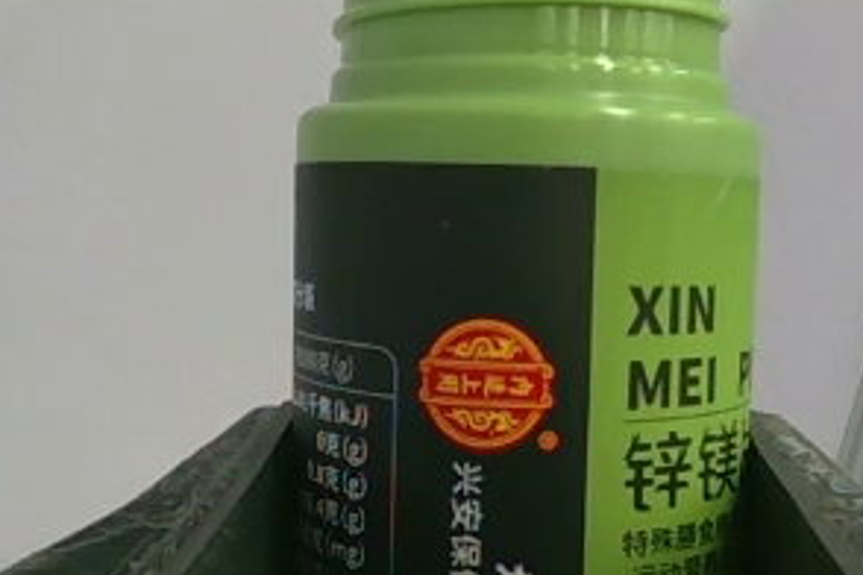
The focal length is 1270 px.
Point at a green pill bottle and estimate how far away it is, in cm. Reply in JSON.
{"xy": [523, 151], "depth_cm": 11.1}
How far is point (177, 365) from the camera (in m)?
0.766
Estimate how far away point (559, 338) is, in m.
0.113
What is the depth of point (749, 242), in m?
0.125
